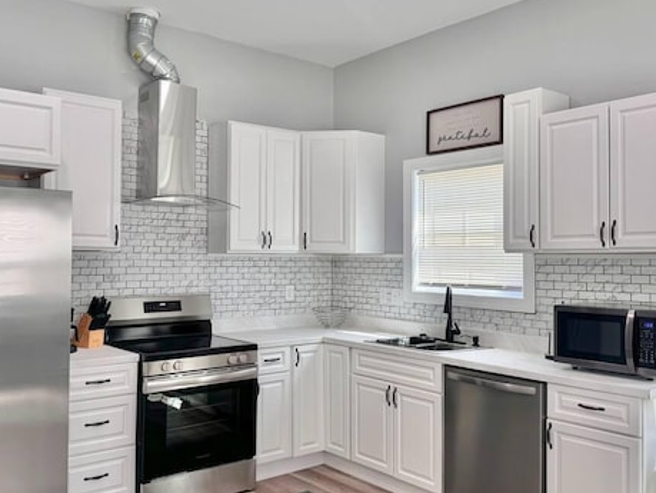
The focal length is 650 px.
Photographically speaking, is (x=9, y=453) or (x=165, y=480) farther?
(x=165, y=480)

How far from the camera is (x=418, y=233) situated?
4.75 meters

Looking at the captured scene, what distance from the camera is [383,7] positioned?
4.14 m

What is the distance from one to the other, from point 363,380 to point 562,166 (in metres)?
1.80

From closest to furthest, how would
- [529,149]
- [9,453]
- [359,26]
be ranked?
1. [9,453]
2. [529,149]
3. [359,26]

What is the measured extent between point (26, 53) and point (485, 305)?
321cm

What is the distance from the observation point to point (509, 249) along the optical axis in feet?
12.3

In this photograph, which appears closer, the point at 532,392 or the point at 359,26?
the point at 532,392

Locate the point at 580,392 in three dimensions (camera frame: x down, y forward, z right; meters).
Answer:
(0.69, 3.15, 1.19)

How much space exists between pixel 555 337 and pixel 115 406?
92.7 inches

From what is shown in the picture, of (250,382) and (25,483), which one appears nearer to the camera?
(25,483)

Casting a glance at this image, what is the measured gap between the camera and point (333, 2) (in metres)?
4.05

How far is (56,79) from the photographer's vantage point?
12.9 ft

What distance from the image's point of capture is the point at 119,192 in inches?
153

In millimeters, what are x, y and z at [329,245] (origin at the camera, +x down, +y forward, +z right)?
(-11, 4763, 9)

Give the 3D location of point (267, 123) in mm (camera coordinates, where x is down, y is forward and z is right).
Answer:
(-944, 5001, -462)

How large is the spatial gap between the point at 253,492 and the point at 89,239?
1.85 metres

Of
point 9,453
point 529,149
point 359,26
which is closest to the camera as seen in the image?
point 9,453

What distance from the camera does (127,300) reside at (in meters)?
4.16

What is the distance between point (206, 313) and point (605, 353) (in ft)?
8.42

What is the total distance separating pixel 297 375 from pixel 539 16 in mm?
2713

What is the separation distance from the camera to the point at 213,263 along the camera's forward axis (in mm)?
4671

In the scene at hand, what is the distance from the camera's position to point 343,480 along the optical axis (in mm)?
4335
